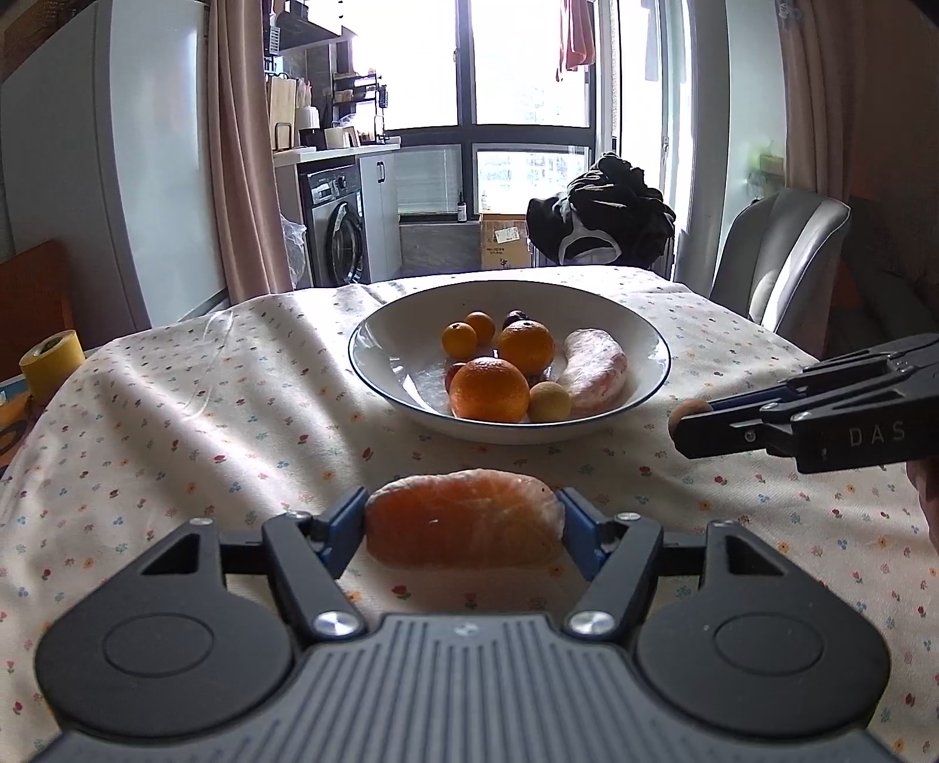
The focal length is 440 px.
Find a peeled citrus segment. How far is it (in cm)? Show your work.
Location: (477, 517)
Endpoints: (365, 519), (563, 519)
Size in the image = 563 - 365 = 198 px
True size ≈ 6.2 cm
Distance = focal length × true size / size in the image = 440 × 6.2 / 198 = 13.8 cm
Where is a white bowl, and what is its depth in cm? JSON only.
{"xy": [396, 353], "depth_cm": 29.5}
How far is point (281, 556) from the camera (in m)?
0.079
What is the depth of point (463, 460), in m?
0.232
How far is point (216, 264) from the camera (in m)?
1.005
